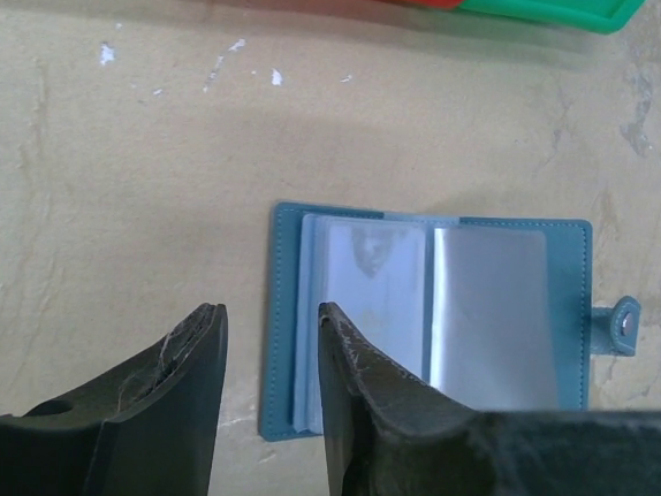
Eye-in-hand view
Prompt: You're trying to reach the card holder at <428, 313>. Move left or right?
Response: right

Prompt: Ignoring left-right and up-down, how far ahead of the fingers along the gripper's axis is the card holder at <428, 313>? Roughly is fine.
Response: around 5 cm

